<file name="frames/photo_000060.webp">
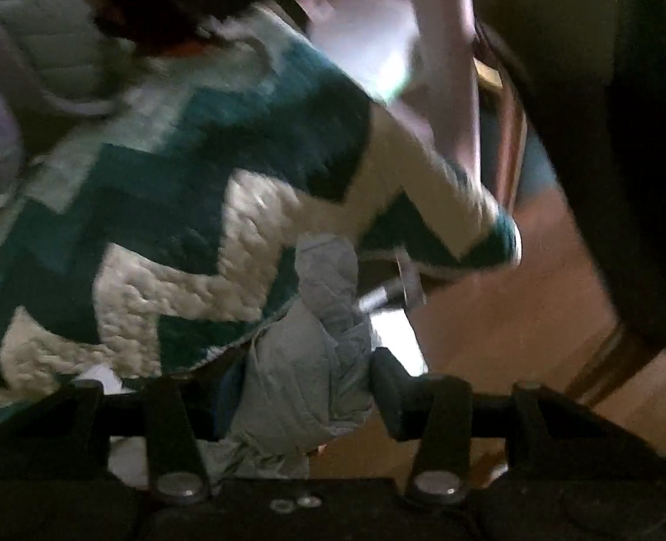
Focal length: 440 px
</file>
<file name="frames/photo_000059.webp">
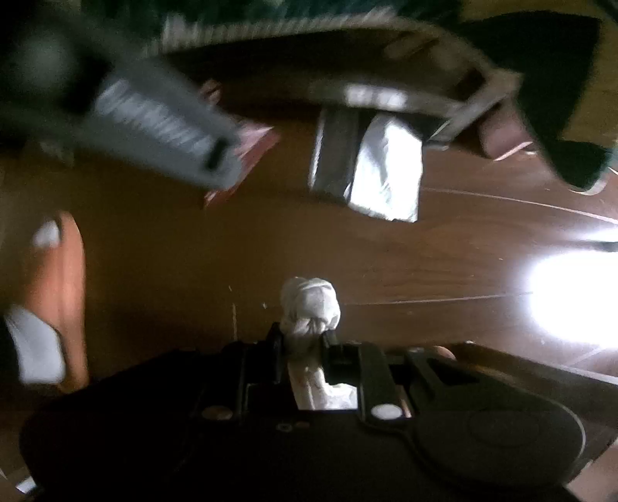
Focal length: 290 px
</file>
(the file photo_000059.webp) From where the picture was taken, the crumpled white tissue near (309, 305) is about 12.4 cm away.
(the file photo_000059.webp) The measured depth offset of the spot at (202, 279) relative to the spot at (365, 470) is 28.4 cm.
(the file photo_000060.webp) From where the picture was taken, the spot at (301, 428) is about 12.4 cm away.
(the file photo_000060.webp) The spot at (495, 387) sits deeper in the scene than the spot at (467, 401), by 50.7 cm.
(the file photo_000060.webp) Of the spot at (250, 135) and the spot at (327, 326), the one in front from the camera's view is the spot at (327, 326).
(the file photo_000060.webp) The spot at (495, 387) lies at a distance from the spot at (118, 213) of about 54.8 cm.
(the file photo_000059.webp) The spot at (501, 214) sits 35.9 cm from the camera.
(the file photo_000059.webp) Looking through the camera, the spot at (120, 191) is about 32.2 cm away.
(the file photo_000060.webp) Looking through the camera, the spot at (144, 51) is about 53.7 cm away.
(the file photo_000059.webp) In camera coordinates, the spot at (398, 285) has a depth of 33.8 cm.
